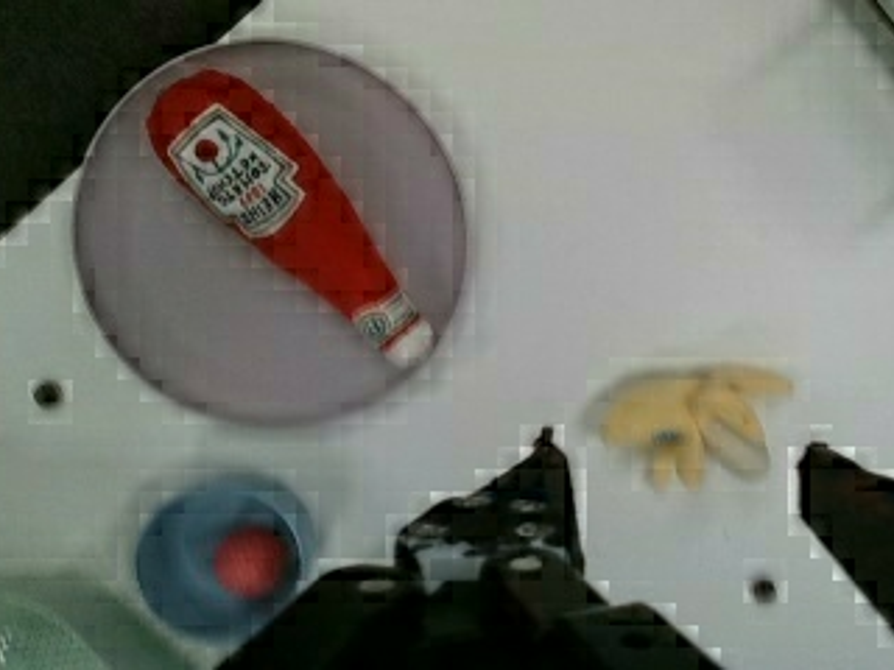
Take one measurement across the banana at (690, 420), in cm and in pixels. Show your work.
Real size ≈ 7.9 cm
Endpoints: (685, 369), (697, 486)
Apparent size = √((697 − 685)² + (486 − 369)²) = 118 px
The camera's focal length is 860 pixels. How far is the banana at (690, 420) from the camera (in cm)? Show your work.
Distance from the camera = focal length × real size / apparent size = 860 × 7.9 / 118 = 57.6 cm
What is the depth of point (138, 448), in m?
0.57
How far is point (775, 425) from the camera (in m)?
0.58
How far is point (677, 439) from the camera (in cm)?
57.5
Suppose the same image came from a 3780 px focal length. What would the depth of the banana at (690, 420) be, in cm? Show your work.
Distance from the camera = focal length × real size / apparent size = 3780 × 7.9 / 118 = 253.1 cm
